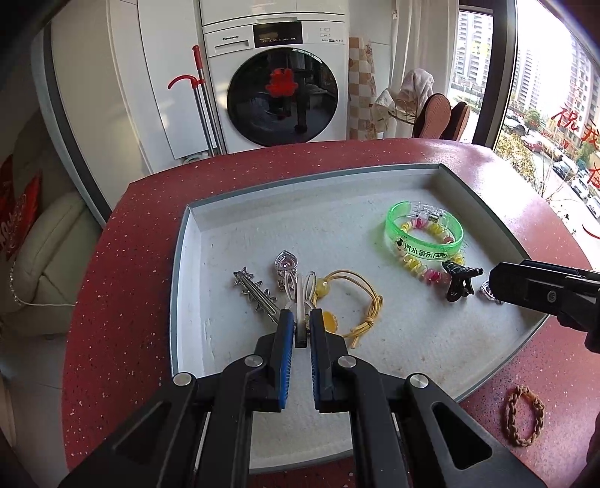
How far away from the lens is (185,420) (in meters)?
0.050

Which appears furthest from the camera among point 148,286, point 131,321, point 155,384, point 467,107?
point 467,107

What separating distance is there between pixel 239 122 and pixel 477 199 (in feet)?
3.261

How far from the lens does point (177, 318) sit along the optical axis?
0.423ft

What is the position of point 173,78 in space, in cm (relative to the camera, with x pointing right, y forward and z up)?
(-54.3, 63.6, 74.8)

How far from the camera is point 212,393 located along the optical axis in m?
0.067

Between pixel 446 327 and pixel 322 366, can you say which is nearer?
pixel 322 366

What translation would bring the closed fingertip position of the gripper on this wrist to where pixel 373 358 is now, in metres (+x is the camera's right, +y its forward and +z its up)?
(0.046, 0.004, -0.031)

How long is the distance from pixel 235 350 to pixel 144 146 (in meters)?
0.828

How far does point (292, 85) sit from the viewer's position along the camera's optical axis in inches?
30.82

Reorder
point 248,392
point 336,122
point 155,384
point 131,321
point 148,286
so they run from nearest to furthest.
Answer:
1. point 248,392
2. point 155,384
3. point 131,321
4. point 148,286
5. point 336,122

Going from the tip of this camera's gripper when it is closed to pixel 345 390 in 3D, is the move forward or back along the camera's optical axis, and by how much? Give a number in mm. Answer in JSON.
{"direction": "back", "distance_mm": 61}

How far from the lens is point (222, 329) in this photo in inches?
6.06

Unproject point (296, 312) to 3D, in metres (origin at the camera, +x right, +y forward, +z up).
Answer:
(-0.004, 0.136, -0.033)

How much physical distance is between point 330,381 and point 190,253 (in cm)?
15.6

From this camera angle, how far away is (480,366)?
0.390 ft

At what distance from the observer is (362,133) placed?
1.089 metres

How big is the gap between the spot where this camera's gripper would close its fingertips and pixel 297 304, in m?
0.010

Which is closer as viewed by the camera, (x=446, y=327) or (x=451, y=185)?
(x=446, y=327)

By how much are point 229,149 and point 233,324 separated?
103.9 centimetres

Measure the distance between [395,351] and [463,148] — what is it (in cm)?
43.4

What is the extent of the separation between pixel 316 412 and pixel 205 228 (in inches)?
7.31

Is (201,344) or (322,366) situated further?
(201,344)

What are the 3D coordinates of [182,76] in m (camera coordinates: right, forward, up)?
(-0.399, 0.513, 0.596)

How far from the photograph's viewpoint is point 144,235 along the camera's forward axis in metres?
0.228

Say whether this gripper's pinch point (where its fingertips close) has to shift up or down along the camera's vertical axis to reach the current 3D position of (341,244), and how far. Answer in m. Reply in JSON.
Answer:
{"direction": "up", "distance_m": 0.045}

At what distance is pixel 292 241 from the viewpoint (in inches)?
7.90
